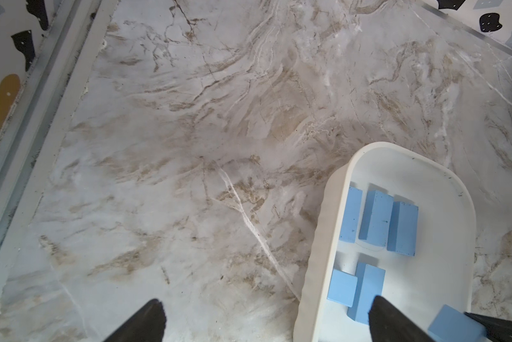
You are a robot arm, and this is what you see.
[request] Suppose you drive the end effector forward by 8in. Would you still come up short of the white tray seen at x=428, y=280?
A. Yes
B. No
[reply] B
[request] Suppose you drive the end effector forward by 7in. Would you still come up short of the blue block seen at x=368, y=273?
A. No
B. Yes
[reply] A
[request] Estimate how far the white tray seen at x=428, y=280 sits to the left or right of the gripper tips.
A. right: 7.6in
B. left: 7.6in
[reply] A
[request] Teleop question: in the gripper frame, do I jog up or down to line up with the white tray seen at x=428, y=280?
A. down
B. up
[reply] A
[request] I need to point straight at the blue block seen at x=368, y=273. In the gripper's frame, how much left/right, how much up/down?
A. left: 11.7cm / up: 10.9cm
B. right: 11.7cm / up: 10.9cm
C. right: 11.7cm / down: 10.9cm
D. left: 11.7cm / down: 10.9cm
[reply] C
